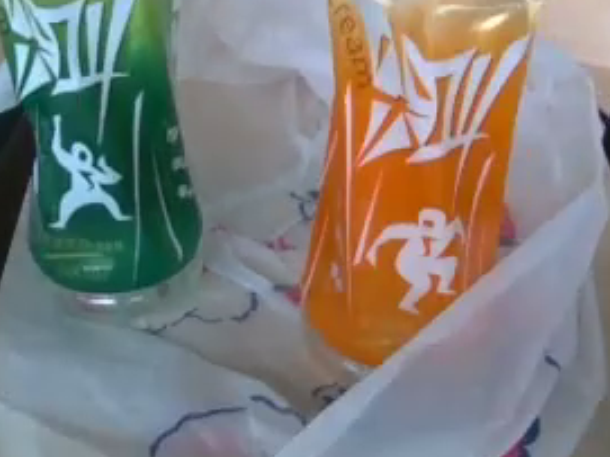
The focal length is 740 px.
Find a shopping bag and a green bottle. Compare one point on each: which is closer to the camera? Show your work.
Shopping bag: pixel (478, 426), depth ~ 22.2 cm
Green bottle: pixel (84, 111), depth ~ 25.5 cm
Depths: 22.2 < 25.5
Answer: shopping bag
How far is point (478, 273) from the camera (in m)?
0.23
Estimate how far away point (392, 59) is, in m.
0.20
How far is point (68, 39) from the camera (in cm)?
23.9
